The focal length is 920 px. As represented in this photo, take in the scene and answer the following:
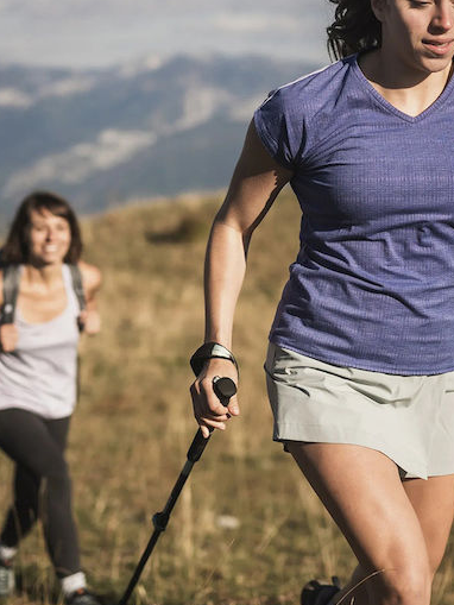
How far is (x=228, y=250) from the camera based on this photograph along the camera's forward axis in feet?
8.88

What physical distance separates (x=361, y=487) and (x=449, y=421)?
46 centimetres

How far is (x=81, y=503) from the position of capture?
734cm

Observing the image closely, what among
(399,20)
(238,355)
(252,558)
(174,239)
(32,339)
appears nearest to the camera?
(399,20)

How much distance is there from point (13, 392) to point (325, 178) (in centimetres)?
249

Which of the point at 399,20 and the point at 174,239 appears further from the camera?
the point at 174,239

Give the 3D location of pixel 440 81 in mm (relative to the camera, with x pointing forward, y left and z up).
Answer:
(2531, -596, 618)

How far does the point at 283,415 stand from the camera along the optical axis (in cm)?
250

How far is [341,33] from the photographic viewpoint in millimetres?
2818

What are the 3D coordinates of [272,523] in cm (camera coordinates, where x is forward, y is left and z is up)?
(729, -36, -175)

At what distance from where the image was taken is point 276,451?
396 inches

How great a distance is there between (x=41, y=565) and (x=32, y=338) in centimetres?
147

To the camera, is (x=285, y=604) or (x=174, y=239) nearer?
(x=285, y=604)

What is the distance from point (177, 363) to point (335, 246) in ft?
36.6

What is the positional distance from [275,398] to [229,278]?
38 cm

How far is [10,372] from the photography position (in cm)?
449

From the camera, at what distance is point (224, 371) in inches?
102

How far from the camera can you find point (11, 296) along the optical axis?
14.9ft

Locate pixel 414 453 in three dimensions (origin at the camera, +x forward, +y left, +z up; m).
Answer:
(2.57, -0.53, -0.42)

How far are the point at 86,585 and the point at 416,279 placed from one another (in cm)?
269

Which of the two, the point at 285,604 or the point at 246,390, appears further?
the point at 246,390

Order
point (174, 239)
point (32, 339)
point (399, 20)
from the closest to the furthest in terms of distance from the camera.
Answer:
point (399, 20) → point (32, 339) → point (174, 239)

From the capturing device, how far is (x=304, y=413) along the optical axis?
97.0 inches
